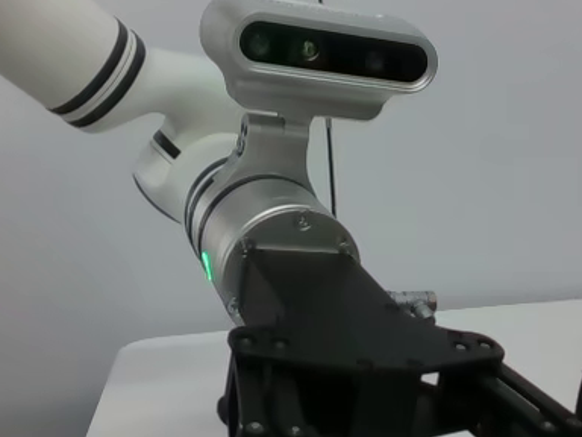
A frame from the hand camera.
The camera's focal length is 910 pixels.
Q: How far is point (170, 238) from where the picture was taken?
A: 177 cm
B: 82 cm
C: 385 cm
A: B
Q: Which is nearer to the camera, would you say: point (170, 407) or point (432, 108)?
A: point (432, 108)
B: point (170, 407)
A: B
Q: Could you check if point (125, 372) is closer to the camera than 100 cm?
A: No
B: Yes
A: B
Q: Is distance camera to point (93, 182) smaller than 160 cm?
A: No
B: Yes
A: B
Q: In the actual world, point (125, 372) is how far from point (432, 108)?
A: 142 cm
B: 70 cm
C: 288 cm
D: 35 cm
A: D
